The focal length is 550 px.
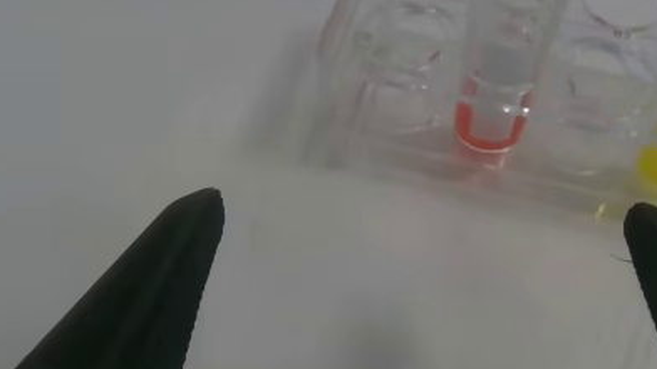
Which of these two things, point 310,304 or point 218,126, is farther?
point 218,126

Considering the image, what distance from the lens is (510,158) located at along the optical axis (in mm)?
240

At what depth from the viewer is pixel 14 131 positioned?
27.7cm

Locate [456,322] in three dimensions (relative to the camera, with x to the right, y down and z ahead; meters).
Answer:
(0.051, 0.055, 0.209)

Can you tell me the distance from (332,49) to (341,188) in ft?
0.268

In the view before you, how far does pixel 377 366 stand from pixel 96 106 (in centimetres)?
18.6

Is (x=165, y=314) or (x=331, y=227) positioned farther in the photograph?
(x=331, y=227)

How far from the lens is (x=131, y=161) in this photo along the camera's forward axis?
262 mm

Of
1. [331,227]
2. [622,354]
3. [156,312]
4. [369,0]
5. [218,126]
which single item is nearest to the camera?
[156,312]

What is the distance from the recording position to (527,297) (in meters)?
0.211

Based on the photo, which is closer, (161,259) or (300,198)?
(161,259)

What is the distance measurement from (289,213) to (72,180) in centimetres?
10.2

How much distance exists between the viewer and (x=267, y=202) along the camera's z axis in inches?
9.64

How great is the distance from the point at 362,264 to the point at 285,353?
4.8 centimetres

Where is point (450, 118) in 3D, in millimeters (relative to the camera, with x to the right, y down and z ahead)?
(56, -30, 249)

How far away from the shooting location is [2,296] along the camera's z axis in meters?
0.235

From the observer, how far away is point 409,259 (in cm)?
22.4

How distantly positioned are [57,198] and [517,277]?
0.673 ft

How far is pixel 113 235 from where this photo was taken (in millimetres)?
244

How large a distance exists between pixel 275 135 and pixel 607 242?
15.6cm

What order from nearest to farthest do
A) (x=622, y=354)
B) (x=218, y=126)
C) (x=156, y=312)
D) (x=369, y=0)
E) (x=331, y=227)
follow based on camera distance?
(x=156, y=312)
(x=622, y=354)
(x=331, y=227)
(x=218, y=126)
(x=369, y=0)

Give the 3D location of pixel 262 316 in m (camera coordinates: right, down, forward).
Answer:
(-0.026, 0.053, 0.219)

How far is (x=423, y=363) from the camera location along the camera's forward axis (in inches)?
7.99
